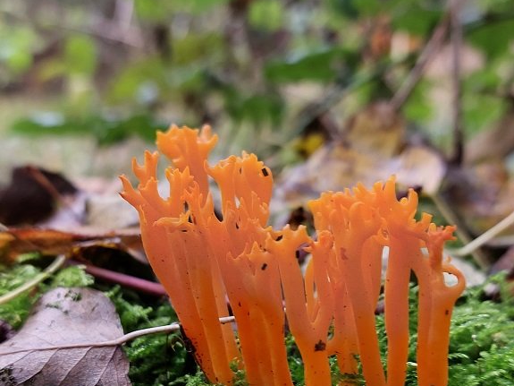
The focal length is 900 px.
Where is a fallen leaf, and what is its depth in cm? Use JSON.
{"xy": [360, 161], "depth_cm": 24.1}
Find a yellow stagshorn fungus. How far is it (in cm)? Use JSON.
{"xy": [292, 292], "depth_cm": 14.0}
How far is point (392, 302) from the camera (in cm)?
14.0
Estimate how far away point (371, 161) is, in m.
0.242
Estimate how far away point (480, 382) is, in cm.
15.7
